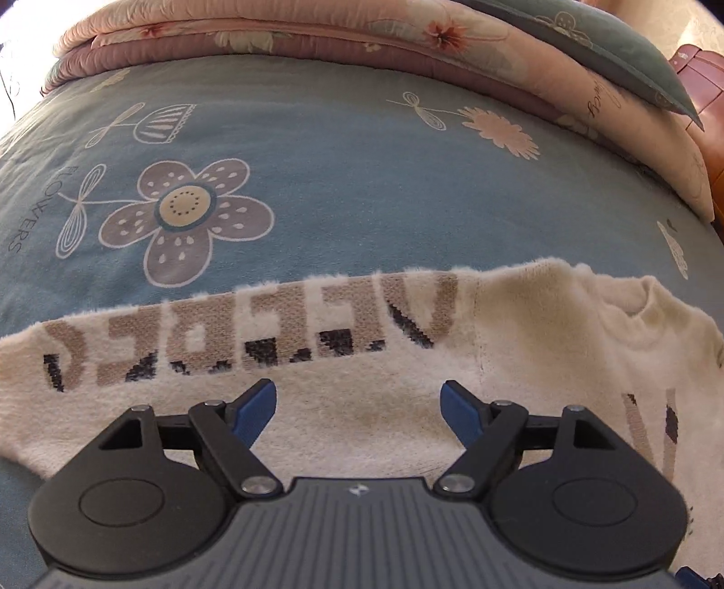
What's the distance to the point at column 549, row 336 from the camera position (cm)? 23.3 cm from the camera.
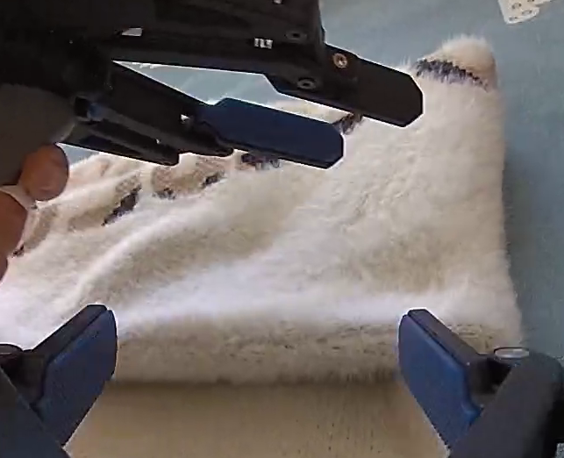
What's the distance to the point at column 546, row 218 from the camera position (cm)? 25.5 cm from the camera.
